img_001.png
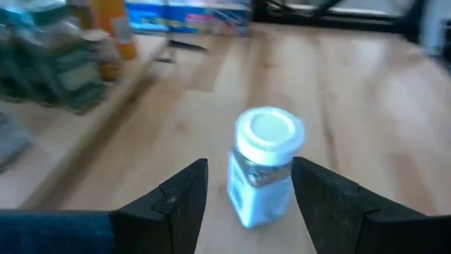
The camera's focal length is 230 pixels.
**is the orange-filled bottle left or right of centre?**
left

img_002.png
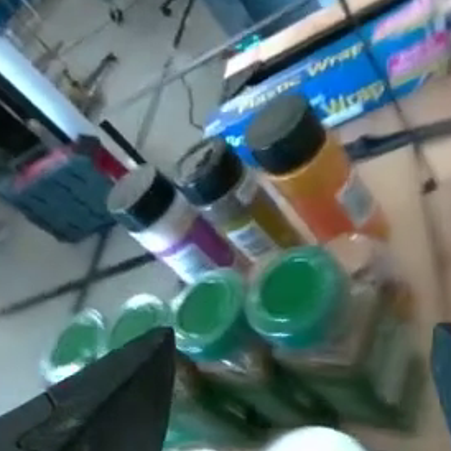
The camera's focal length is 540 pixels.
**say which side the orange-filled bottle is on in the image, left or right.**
right

